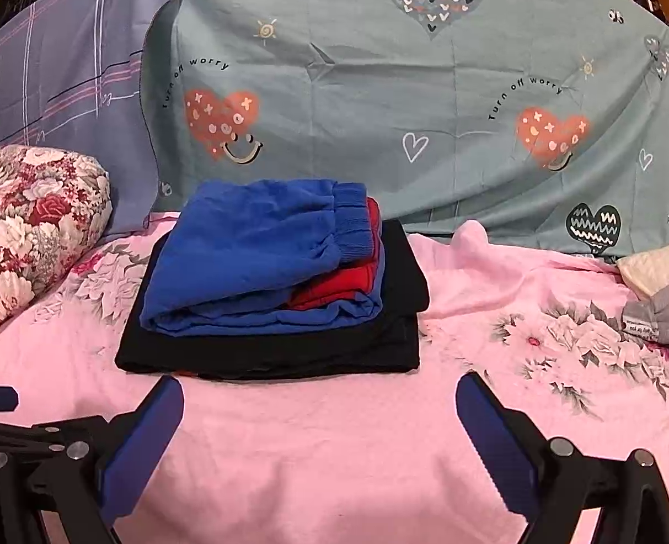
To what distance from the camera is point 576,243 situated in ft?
1.733

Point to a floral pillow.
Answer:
(6, 231)

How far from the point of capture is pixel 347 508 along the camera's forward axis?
0.176 metres

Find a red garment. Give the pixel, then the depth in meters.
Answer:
[343, 286], 0.259 meters

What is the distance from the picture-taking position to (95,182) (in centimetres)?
46.7

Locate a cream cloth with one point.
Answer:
(658,265)

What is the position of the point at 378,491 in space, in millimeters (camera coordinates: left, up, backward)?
(-30, -144, -188)

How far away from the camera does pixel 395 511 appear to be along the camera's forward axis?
0.568 ft

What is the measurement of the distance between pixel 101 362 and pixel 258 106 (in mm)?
456

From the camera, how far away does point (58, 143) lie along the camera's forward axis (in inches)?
20.73

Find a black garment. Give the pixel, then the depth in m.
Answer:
(305, 347), 0.263 m

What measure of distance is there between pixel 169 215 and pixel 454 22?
1.987ft

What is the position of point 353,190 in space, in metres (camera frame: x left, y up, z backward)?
(-0.018, 0.079, -0.321)

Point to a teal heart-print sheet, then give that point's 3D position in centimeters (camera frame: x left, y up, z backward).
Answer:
(409, 88), at (-12.5, 30.2, -49.0)

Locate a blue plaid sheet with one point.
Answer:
(40, 82)

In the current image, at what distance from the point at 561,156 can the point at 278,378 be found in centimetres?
59.3

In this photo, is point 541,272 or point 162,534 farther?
point 541,272

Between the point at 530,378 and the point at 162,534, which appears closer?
the point at 162,534

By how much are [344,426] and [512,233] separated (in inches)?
19.15

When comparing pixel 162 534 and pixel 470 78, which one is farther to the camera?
pixel 470 78

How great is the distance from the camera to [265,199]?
0.324 metres

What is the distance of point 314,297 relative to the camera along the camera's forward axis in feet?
0.867

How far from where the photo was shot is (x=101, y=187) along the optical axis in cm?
48.0
